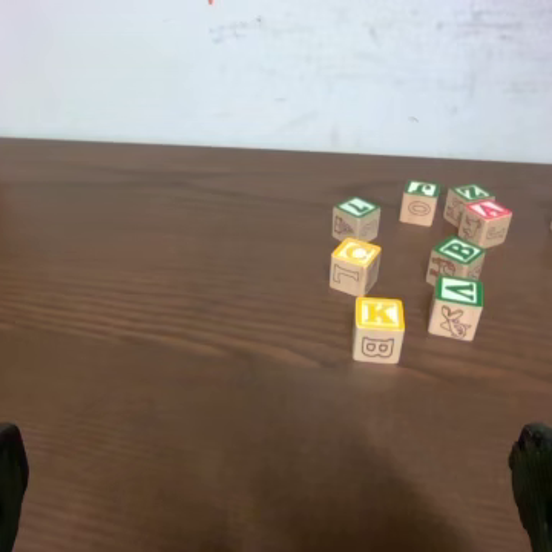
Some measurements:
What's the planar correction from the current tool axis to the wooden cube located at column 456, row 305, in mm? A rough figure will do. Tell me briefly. Move the gripper 126 mm right and 89 mm down.
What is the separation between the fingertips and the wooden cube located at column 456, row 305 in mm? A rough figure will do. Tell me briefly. That's about 264 mm.
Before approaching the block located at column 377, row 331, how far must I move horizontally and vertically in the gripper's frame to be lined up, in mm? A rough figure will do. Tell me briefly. Go 71 mm right and 96 mm down.
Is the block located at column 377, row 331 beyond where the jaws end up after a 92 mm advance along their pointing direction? Yes
